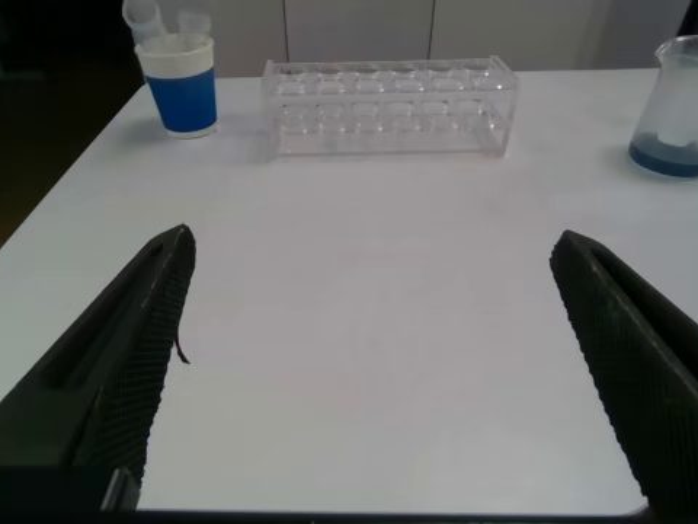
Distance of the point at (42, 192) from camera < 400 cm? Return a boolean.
true
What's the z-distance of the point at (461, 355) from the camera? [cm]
28.4 cm
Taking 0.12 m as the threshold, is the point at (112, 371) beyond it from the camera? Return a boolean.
false
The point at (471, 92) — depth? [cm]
44.3 cm
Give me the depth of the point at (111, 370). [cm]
7.5 cm
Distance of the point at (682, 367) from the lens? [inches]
3.2 in
